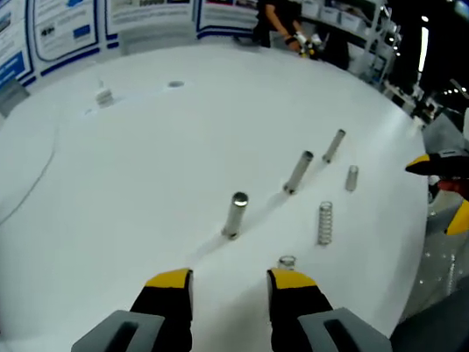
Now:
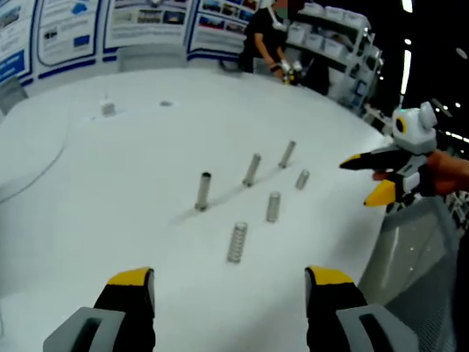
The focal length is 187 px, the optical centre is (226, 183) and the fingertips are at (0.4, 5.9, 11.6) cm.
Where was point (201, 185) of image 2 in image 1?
[232, 208]
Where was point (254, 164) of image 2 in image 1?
[303, 165]
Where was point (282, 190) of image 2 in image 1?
[331, 195]
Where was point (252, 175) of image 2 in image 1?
[298, 179]
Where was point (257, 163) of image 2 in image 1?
[307, 164]
